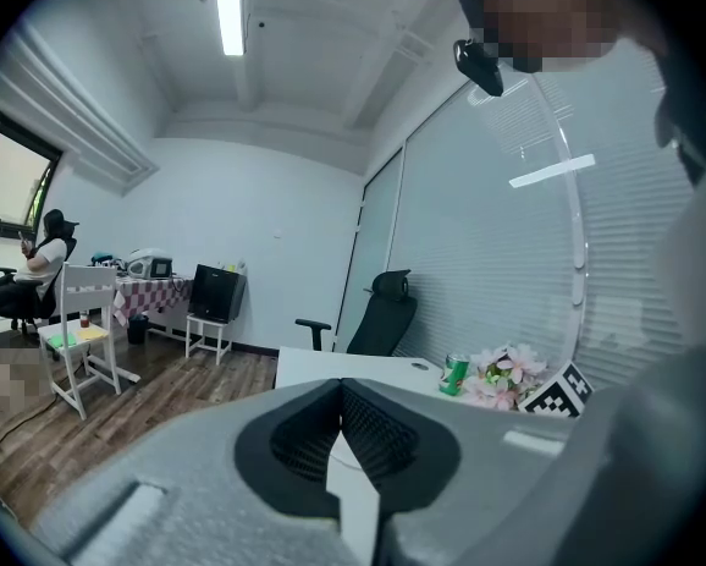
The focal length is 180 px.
[request] How much further from the lens than the green can at column 454, row 374 is pixel column 296, row 237? Measure in feet. Round it.
[reply] by 5 feet
[request] I need to know: is pixel column 259, row 253 over 10 feet from the camera? (Y/N)
[reply] N
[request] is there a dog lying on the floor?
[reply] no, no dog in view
[request] What is the distance between pixel column 211, row 342 and the green can at column 454, row 374, measured point to point? Measure in feet. Round it.
[reply] Just about 8 feet.
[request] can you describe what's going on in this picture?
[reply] it's a wide fisheye view of an office-like room, with a gripper in the foreground and a white desk holding a green can, pink flowers and a black and white patterned marker. there's a black office chair by the frosted glass wall, and someone is sitting by the window on the left. at the back there's a table with a checkered cloth and a dark boxy object on a white stool.
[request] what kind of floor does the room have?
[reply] brown wood-look planks
[request] Where along the depth axis is pixel column 211, row 342, counting from the camera? Measure in feet. Round it.
[reply] 6 feet, roughly.
